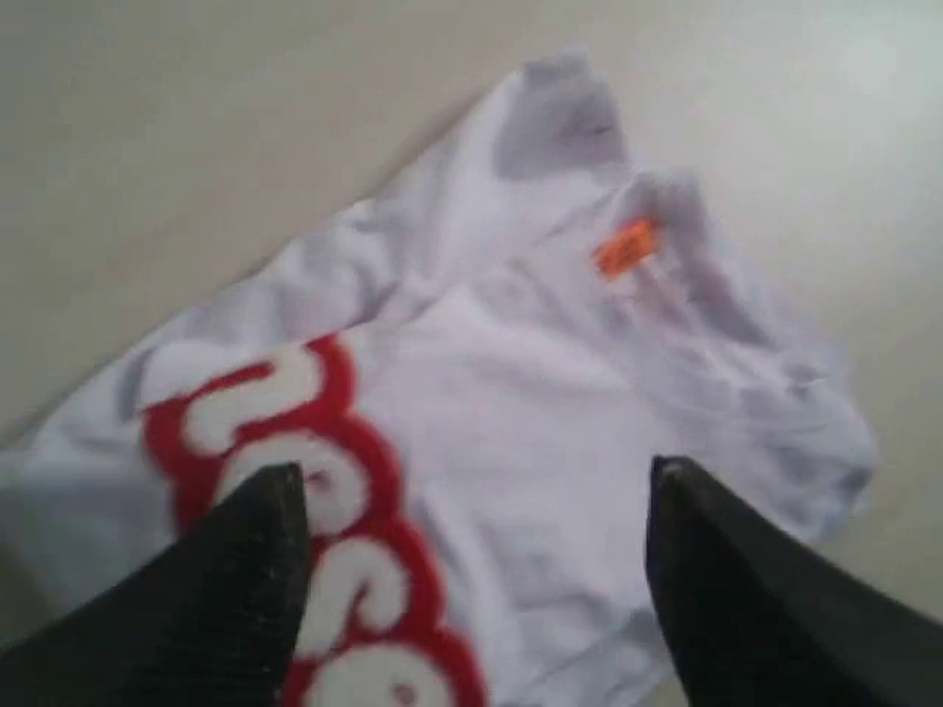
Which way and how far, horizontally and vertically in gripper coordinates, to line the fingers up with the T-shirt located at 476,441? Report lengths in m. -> It's 0.001 metres right and 0.070 metres down in the gripper's frame.
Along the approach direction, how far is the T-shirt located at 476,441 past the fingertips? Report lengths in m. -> Around 0.145 metres to go.
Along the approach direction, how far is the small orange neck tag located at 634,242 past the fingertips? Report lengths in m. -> Around 0.232 metres to go.
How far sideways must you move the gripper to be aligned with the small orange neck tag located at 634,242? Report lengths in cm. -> Looks like 7.6 centimetres right.
